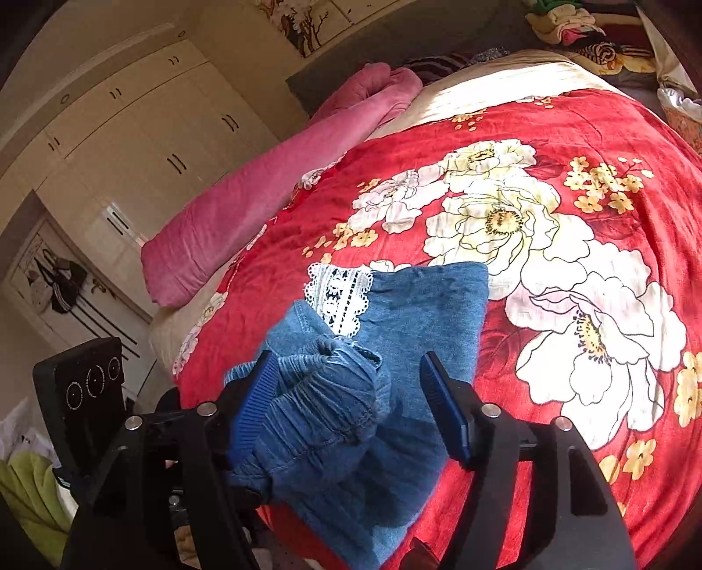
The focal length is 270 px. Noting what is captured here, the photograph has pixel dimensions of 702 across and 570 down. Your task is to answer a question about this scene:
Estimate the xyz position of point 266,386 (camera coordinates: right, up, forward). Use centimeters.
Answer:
(-3.4, -4.0, 10.2)

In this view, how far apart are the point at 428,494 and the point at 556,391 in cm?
9.5

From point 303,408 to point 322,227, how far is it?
0.341m

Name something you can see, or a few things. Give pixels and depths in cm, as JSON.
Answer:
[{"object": "gathered waistband", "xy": [316, 408], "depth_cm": 13.0}, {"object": "pants", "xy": [429, 315], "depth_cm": 18.1}, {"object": "pink rolled quilt", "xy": [272, 193], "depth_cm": 73.5}]

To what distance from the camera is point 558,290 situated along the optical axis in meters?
0.147

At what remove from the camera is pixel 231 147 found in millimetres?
2371

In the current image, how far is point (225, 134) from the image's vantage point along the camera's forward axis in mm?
2294

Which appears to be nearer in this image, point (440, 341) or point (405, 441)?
point (405, 441)

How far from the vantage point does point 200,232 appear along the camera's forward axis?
709 mm

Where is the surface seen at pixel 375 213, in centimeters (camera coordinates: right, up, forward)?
(3.7, 10.5, 36.6)

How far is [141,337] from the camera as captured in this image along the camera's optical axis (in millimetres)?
2228

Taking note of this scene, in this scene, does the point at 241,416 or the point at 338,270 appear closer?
the point at 241,416

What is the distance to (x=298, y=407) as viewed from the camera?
0.432ft

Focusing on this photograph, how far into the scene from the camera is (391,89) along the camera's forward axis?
3.103 ft

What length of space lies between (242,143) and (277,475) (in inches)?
122.09

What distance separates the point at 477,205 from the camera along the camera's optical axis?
25.5cm

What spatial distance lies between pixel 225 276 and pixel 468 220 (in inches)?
21.02

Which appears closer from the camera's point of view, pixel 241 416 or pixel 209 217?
pixel 241 416
